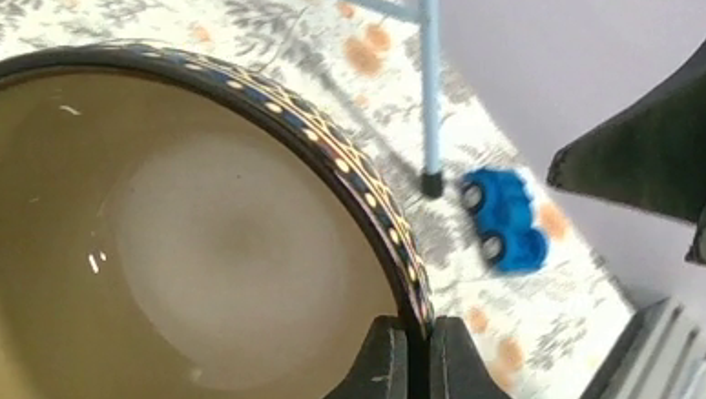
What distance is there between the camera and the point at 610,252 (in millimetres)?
821

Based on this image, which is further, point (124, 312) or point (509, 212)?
point (509, 212)

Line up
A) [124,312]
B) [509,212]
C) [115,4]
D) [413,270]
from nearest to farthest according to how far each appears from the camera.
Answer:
[413,270] < [124,312] < [115,4] < [509,212]

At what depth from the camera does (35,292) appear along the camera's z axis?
189 mm

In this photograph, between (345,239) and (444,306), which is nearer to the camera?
(345,239)

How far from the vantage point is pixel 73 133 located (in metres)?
0.17

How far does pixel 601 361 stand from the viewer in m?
0.68

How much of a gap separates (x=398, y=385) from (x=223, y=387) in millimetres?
104

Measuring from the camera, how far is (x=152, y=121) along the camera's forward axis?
0.18m

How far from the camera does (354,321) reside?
182 millimetres

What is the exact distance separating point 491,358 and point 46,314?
0.46m

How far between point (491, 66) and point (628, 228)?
8.81 inches

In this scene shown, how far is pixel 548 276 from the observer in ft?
2.29

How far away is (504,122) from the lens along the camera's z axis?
83.1 centimetres

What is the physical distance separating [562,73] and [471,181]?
0.19m

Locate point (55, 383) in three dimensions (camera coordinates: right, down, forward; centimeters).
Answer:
(-6.9, 4.3, 19.0)

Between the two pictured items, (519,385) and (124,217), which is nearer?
(124,217)

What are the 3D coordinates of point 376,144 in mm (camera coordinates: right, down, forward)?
(21, -44, 648)

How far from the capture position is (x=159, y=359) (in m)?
0.20

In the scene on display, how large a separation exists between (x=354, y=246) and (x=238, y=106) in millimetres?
58

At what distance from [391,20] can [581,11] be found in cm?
18.3

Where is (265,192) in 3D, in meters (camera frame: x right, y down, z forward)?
(-0.020, -0.002, 0.188)

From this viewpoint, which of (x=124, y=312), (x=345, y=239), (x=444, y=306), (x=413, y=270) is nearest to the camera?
(x=413, y=270)
